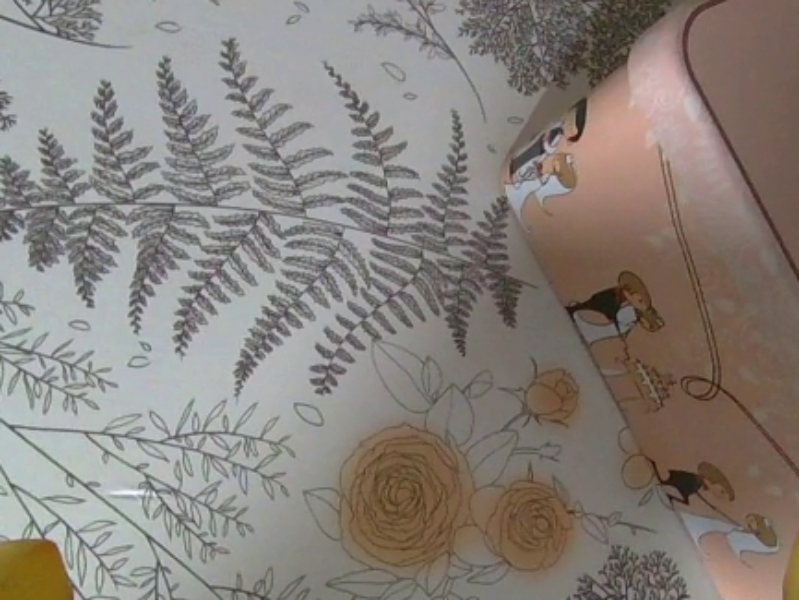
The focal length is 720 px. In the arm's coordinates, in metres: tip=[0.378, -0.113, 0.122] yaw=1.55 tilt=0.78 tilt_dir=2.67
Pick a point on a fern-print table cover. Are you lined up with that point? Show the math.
Fern-print table cover: at (187, 305)
Spot straight below the gripper: (268, 527)
Error right in the picture ≈ -0.023 m
Error up in the picture ≈ 0.059 m
Picture right, in the arm's axes = (cos(yaw), sin(yaw)) = (cos(1.55), sin(1.55)) = (0.021, 1.000)
Picture up, in the arm's axes = (-sin(yaw), cos(yaw)) = (-1.000, 0.021)
Move = error right · picture right + error up · picture up = -0.023 · (0.021, 1.000) + 0.059 · (-1.000, 0.021) = (-0.059, -0.022) m
Goal = tip + move = (0.378, -0.113) + (-0.059, -0.022) = (0.319, -0.135) m
Distance to move = √((-0.059)² + (-0.022)²) = 0.063 m
Lined up (within 0.02 m)? 0.063 ≥ 0.02, so no
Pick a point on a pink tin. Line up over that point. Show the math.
Pink tin: at (761, 215)
Spot straight below the gripper: (268, 527)
Error right in the picture ≈ 0.088 m
Error up in the picture ≈ 0.067 m
Picture right, in the arm's axes = (cos(yaw), sin(yaw)) = (cos(1.55), sin(1.55)) = (0.021, 1.000)
Picture up, in the arm's axes = (-sin(yaw), cos(yaw)) = (-1.000, 0.021)
Move = error right · picture right + error up · picture up = 0.088 · (0.021, 1.000) + 0.067 · (-1.000, 0.021) = (-0.065, 0.089) m
Goal = tip + move = (0.378, -0.113) + (-0.065, 0.089) = (0.313, -0.024) m
Distance to move = √((-0.065)² + 0.089²) = 0.110 m
Lined up before the move (within 0.02 m)? 0.110 ≥ 0.02, so no
